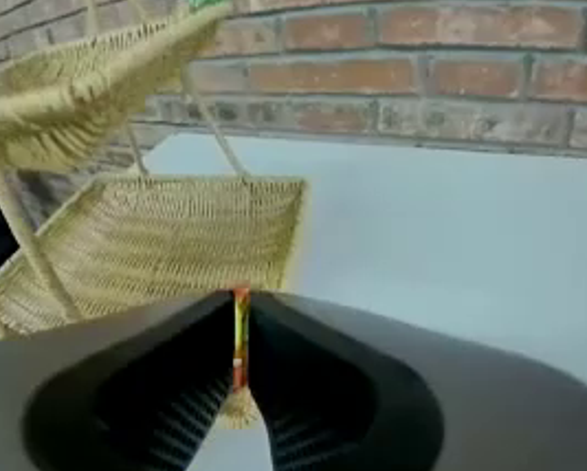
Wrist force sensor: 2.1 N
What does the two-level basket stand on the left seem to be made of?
Woven wicker or rattan
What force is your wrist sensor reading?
My wrist force sensor reads 2.1 N.
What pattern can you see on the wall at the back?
The wall has a brick pattern, with rows of reddish and greyish bricks separated by grey joints.
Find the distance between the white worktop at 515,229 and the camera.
12.2 inches.
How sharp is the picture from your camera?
Somewhat soft and blurry
